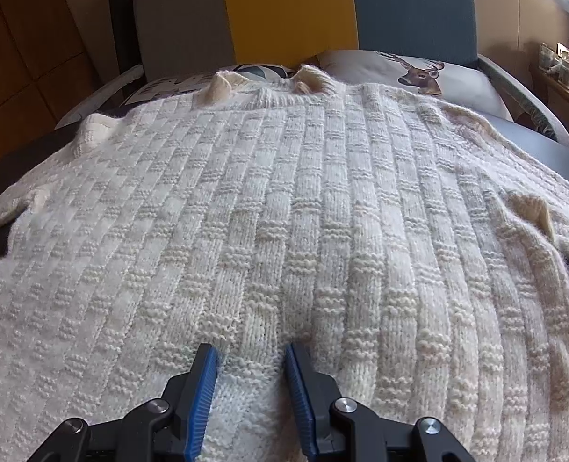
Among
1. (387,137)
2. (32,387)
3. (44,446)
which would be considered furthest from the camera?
(387,137)

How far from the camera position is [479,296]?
11.3 cm

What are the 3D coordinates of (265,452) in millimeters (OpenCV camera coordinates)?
(-5, 78, 80)

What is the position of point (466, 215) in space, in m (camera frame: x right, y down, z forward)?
(0.114, -0.014, 0.154)

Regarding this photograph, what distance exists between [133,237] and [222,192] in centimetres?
6.4

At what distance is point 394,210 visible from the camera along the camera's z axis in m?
0.16

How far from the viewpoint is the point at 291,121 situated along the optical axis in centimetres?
24.3

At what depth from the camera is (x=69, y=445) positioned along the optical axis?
41mm

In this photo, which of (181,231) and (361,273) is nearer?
(361,273)

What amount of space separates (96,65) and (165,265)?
5.256ft

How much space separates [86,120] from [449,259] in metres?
0.41

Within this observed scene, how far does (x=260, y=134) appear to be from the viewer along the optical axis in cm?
23.2

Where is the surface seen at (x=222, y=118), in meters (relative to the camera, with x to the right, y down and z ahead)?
(-0.057, -0.112, 0.263)

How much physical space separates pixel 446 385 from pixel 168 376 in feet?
0.37

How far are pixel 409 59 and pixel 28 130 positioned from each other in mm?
1417

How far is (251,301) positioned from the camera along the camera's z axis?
4.93 inches

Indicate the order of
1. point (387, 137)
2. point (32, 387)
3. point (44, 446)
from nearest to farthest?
point (44, 446), point (32, 387), point (387, 137)

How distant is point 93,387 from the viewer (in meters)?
0.10

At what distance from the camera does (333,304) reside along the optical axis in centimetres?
11.8

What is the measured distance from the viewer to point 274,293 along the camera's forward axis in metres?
0.13

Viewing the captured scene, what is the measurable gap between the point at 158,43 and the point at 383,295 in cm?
107.2

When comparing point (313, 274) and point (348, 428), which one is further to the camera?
point (313, 274)
